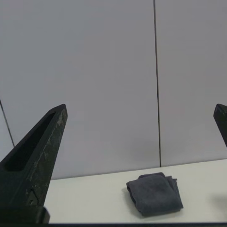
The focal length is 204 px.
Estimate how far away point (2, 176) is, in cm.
7.1
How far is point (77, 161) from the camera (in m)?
0.594
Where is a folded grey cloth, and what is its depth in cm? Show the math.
Location: (155, 193)
Endpoints: (132, 200), (178, 189)
Size in the image = √((178 − 132)² + (200 − 189)²) = 47 px
Physical size ≈ 11.7 cm
Depth = focal length × physical size ÷ size in the image = 204 × 11.7 ÷ 47 = 50.8 cm
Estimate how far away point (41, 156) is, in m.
0.082
